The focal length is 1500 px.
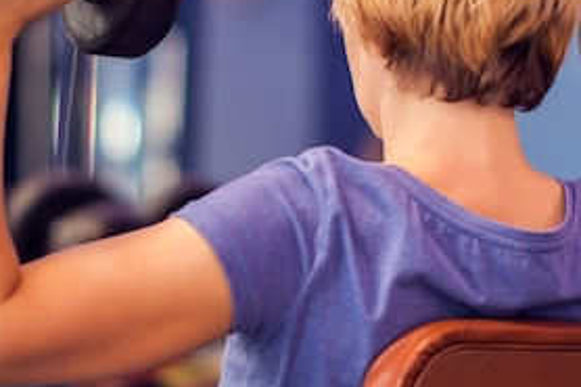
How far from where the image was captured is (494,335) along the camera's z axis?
0.97 m

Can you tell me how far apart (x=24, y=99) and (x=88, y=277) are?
2.88 metres

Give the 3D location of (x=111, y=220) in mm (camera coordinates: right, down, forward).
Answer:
(-315, 47, 2660)

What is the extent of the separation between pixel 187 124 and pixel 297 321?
7.10 m

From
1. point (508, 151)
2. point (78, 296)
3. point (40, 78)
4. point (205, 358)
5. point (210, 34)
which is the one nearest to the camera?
point (78, 296)

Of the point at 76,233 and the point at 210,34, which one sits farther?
the point at 210,34

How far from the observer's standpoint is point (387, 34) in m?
0.99

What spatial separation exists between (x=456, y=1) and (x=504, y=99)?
0.32ft

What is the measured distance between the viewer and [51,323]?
871 mm

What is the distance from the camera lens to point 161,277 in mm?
898

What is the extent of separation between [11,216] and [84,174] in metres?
0.24

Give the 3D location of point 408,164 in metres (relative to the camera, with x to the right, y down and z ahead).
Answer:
(0.08, -0.02, 1.03)

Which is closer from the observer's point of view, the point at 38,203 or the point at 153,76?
the point at 38,203

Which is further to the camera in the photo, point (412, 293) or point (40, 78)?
point (40, 78)

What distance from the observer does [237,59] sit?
7527 mm

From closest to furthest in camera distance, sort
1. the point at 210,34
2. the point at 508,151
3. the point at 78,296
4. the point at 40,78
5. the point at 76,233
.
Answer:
the point at 78,296, the point at 508,151, the point at 76,233, the point at 40,78, the point at 210,34

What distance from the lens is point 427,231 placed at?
0.98 metres

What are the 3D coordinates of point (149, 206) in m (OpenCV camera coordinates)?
(-0.27, 0.02, 2.85)

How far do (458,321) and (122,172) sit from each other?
23.0 feet

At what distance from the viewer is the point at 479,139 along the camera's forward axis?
3.40ft

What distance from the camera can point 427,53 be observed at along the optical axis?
100cm

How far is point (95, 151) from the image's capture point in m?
3.07

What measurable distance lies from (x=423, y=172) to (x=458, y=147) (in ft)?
0.11
